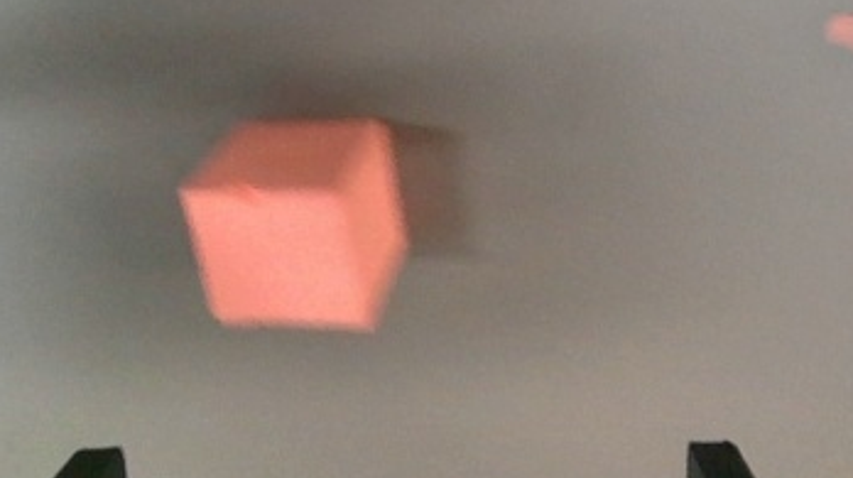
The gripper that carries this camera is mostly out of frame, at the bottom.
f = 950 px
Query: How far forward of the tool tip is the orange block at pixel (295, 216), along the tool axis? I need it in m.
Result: 0.172 m in the pointing direction.
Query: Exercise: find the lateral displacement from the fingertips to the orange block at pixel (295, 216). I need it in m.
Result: Best guess: 0.050 m to the left.
